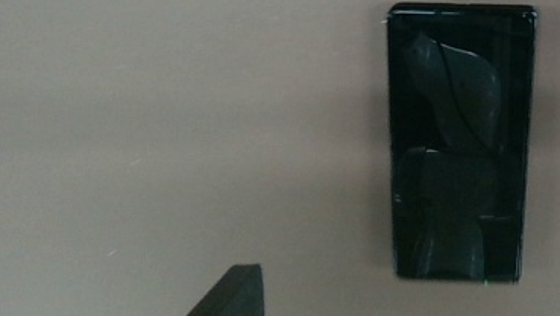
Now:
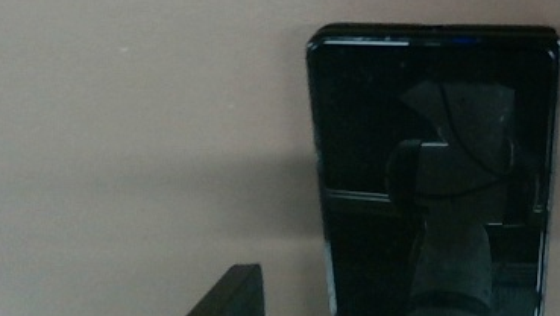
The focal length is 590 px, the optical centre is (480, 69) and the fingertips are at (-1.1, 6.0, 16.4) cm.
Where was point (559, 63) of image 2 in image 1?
[534, 27]
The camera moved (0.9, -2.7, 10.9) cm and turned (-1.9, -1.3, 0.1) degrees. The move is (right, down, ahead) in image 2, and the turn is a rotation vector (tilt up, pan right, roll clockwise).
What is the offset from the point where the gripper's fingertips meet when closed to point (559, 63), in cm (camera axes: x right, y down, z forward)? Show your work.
In image 1: (534, 27)
Lens distortion: small
Without the rotation = (534, 27) rotated by (1.9, 1.3, -0.1) degrees = (548, 7)
Shift in y = 7 − 63 = -56 px
Pixels from centre = 7 − 69 = -62 px
Depth = (focal length × move down − pixels from centre × move ahead) / shift = (590 × (-2.7) − (-62) × 10.9) / (-56) = (-1593 − (-675.8)) / (-56) = -917.2 / (-56) = 16.4 cm
Right of the camera = (x − centre x) × depth / focal length = (559 − 480) × 16.4 / 590 = 2.2 cm
Down from the camera = (y − centre y) × depth / focal length = (63 − 69) × 16.4 / 590 = -0.2 cm
From the fingertips = (right, down, depth) − fingertips = (2.2, -0.2, 16.4) − (-1.1, 6.0, 16.4) = (3.3, -6.2, 0.0) cm
Between the fingers? no
